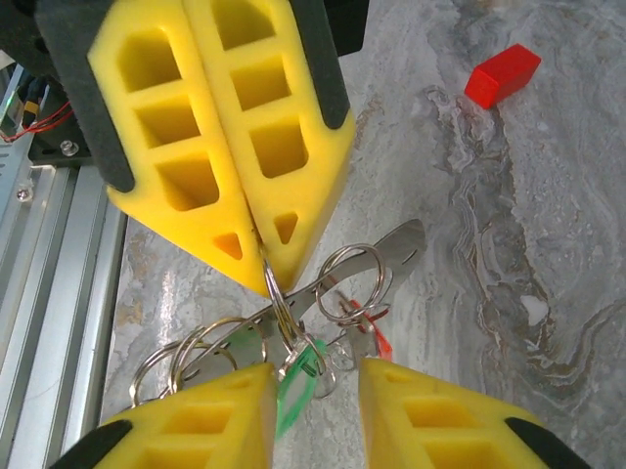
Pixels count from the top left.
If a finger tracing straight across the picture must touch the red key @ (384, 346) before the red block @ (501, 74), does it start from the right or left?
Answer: left
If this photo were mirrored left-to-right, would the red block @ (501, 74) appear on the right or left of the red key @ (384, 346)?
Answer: left
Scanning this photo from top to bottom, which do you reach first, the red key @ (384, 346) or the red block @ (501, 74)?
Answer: the red block
